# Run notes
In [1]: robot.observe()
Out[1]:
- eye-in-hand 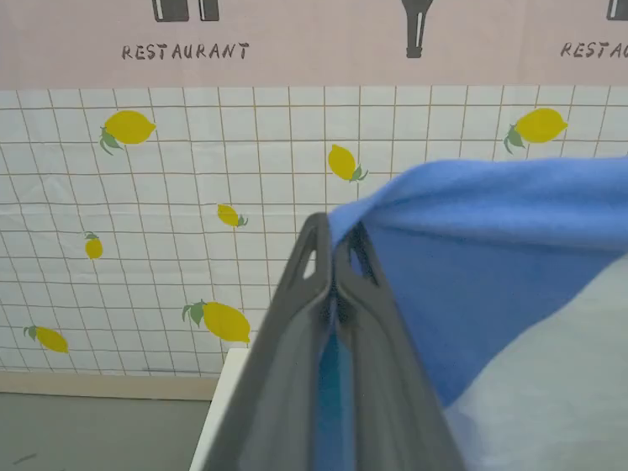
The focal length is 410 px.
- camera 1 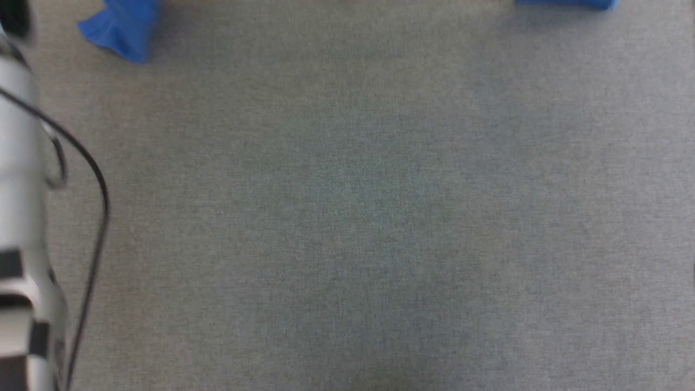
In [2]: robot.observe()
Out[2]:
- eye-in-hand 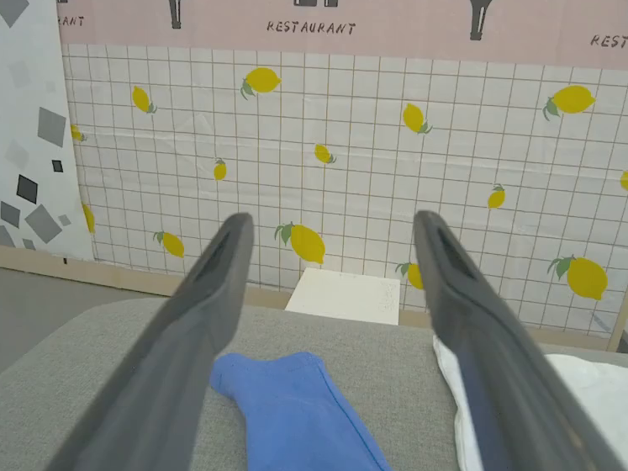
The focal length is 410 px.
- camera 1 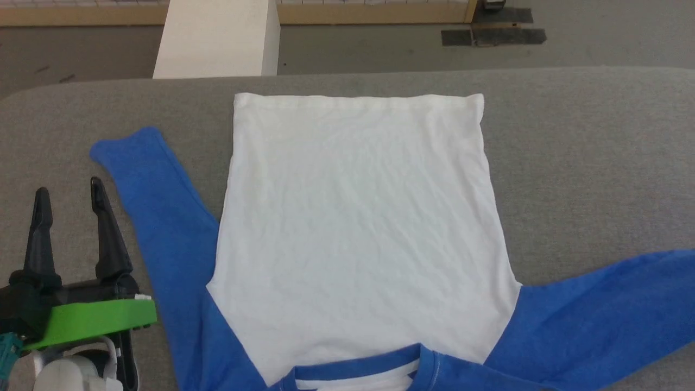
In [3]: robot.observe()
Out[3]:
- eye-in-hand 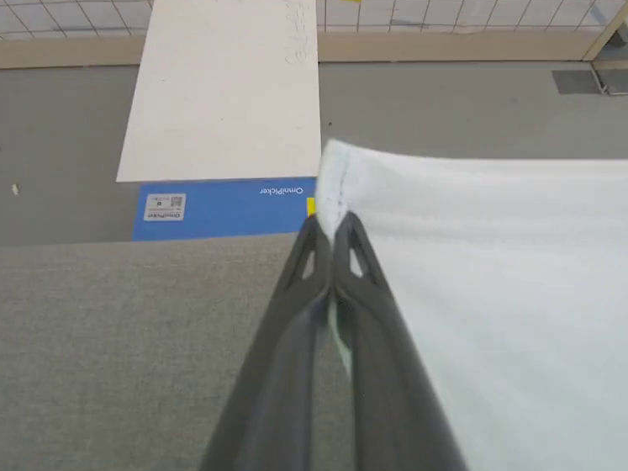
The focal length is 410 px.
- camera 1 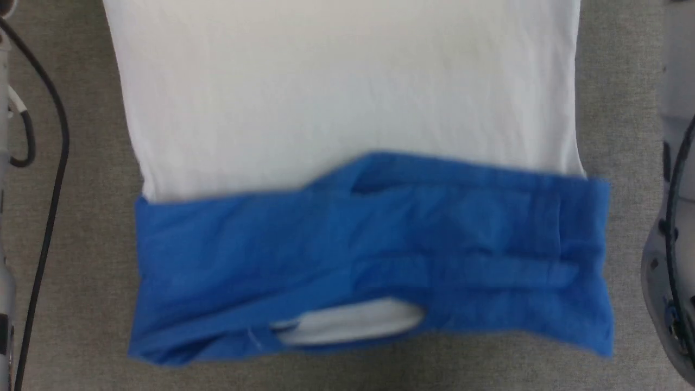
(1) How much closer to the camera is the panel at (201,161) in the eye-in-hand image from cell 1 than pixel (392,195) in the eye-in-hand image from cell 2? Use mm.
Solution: 262 millimeters
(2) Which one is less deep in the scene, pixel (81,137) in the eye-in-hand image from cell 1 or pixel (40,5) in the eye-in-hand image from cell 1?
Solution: pixel (40,5) in the eye-in-hand image from cell 1
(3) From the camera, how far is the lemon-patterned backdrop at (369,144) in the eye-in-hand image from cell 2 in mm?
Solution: 855 millimeters
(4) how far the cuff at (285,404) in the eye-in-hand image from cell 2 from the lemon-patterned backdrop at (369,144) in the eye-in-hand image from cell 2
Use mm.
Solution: 638 millimeters
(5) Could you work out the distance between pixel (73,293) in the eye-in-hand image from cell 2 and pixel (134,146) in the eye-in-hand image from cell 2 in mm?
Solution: 472 millimeters
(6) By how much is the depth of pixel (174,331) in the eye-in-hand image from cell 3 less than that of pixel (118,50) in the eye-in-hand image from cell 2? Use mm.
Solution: 695 millimeters
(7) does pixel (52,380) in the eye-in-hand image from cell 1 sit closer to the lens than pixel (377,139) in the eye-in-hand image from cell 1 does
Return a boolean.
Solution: false
